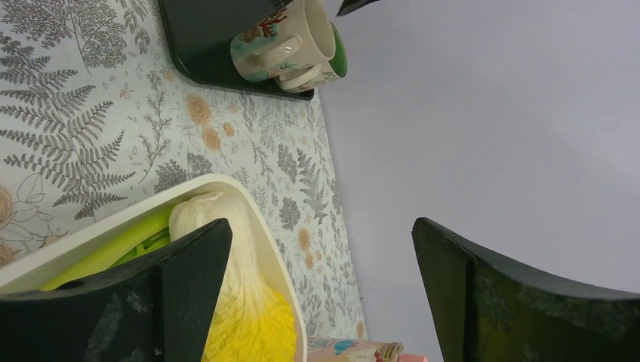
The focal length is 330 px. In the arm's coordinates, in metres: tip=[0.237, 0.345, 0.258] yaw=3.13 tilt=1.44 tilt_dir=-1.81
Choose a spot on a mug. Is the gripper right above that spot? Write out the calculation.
Mug: pixel (287, 44)
Going straight down, the gripper lands at: (76, 269)
Error right in the picture: about 0.114 m
Error up in the picture: about 0.288 m
Picture right, in the arm's axes = (cos(yaw), sin(yaw)) = (cos(3.13), sin(3.13)) = (-1.000, 0.012)
Picture up, in the arm's axes = (-sin(yaw), cos(yaw)) = (-0.012, -1.000)
Move = error right * picture right + error up * picture up = 0.114 * (-1.000, 0.012) + 0.288 * (-0.012, -1.000) = (-0.117, -0.287) m
Target = tip + move = (0.237, 0.345) + (-0.117, -0.287) = (0.120, 0.058) m
Distance to move = sqrt((-0.117)^2 + (-0.287)^2) = 0.310 m
Lined up (within 0.02 m)? 0.310 >= 0.02, so no
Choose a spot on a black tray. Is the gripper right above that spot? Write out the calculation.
Black tray: pixel (203, 22)
Going straight down, the gripper lands at: (76, 269)
Error right in the picture: about 0.063 m
Error up in the picture: about 0.348 m
Picture right, in the arm's axes = (cos(yaw), sin(yaw)) = (cos(3.13), sin(3.13)) = (-1.000, 0.012)
Picture up, in the arm's axes = (-sin(yaw), cos(yaw)) = (-0.012, -1.000)
Move = error right * picture right + error up * picture up = 0.063 * (-1.000, 0.012) + 0.348 * (-0.012, -1.000) = (-0.067, -0.347) m
Target = tip + move = (0.237, 0.345) + (-0.067, -0.347) = (0.170, -0.002) m
Distance to move = sqrt((-0.067)^2 + (-0.347)^2) = 0.353 m
Lined up (within 0.02 m)? 0.353 >= 0.02, so no
